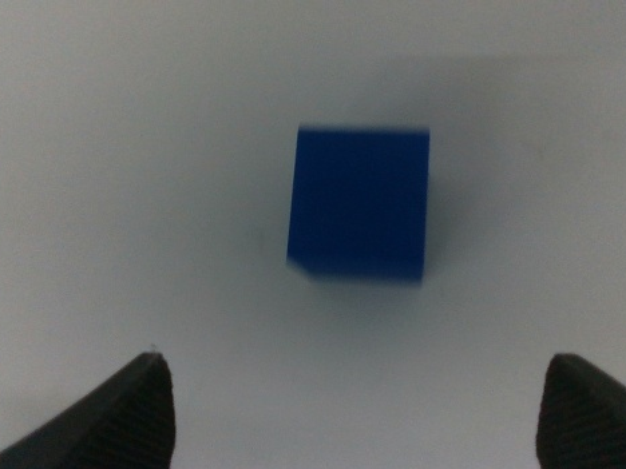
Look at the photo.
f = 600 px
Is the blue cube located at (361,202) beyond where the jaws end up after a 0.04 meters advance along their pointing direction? yep
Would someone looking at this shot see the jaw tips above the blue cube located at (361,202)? nope
